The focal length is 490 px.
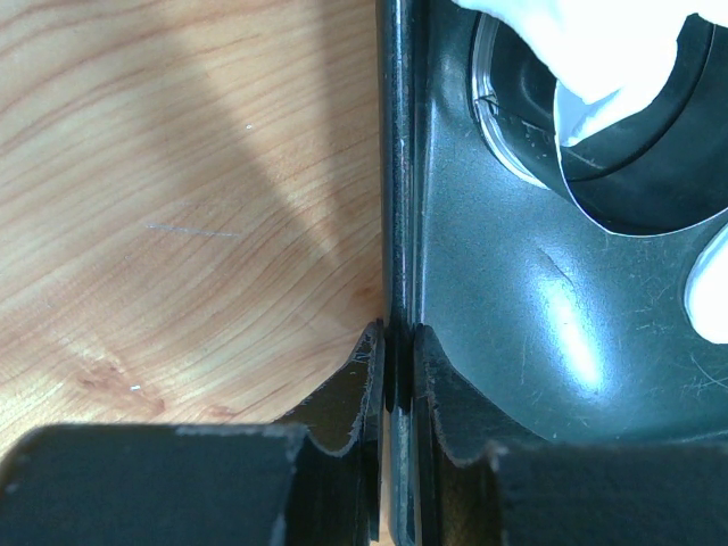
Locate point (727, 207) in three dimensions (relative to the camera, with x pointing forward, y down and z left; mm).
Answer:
(145, -21, -114)

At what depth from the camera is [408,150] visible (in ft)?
0.406

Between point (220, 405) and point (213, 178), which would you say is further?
point (220, 405)

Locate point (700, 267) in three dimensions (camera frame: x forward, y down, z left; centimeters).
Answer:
(16.0, -0.2, -11.7)

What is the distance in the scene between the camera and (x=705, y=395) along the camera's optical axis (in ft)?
0.651

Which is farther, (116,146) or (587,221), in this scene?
(587,221)

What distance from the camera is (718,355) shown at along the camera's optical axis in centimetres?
18.6

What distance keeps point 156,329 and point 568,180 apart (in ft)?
0.401

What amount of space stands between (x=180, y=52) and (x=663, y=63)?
110 mm

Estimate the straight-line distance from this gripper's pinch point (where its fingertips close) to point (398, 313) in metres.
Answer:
0.012

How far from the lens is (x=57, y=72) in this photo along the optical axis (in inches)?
4.16

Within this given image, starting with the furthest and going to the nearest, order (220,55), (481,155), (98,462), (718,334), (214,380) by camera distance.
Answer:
1. (718,334)
2. (214,380)
3. (481,155)
4. (220,55)
5. (98,462)

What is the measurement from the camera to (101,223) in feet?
0.403

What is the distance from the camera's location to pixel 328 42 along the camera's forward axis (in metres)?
0.111

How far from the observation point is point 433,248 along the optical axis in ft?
0.464

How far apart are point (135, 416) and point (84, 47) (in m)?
0.103

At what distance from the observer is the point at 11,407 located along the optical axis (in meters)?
0.144

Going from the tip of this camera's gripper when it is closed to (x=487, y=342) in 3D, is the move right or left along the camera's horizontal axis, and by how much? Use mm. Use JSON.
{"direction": "right", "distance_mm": 31}

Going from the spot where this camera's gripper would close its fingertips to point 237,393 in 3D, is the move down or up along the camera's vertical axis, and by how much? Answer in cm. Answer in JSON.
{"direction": "down", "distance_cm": 1.9}

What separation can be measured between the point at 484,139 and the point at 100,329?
0.114 metres

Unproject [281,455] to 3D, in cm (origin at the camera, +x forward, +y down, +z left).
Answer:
(3.3, 1.2, 0.5)

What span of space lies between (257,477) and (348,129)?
0.334 ft

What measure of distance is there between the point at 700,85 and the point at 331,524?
0.482 feet

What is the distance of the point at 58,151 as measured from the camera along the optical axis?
113 millimetres

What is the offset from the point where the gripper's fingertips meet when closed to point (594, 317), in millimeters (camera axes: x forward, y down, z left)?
(16, -3, -69)

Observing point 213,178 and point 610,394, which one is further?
point 610,394

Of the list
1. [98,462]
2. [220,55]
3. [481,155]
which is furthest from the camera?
[481,155]
